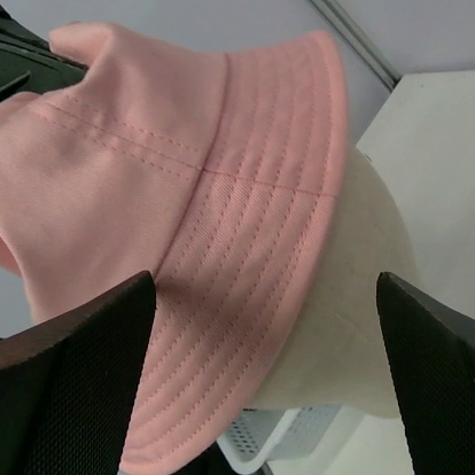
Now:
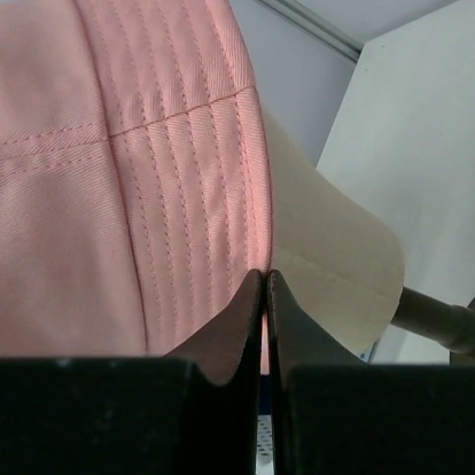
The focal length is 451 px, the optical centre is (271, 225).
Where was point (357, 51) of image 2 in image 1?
[394, 80]
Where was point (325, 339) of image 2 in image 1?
on the gripper
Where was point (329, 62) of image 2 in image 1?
[365, 83]
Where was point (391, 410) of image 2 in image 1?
on the gripper
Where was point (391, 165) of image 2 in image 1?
[410, 207]
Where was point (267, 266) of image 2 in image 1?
moved
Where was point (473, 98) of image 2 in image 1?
out of view
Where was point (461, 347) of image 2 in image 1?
hidden
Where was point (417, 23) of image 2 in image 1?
[461, 74]
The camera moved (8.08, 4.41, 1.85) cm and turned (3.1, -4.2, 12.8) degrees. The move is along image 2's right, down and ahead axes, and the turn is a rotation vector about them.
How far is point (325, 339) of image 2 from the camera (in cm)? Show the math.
Same point in image 1: it moves with the camera, so can't triangulate
Estimated depth ≈ 9.0 cm
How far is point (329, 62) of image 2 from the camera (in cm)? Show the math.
Same point in image 1: (365, 83)
Lens distortion: small
Corrected for the turn = (365, 83) rotated by (-3.1, 4.2, -12.8) degrees = (367, 86)
Parallax in x = 367 - 329 = 38 px
Pixels from centre = 367 - 271 = 96 px
Depth = (focal length × move right - pixels from centre × move ahead) / parallax = (451 × 8.08 - 96 × 1.85) / 38 = (3644.08 - 177.6) / 38 = 3466.48 / 38 = 91.2 cm
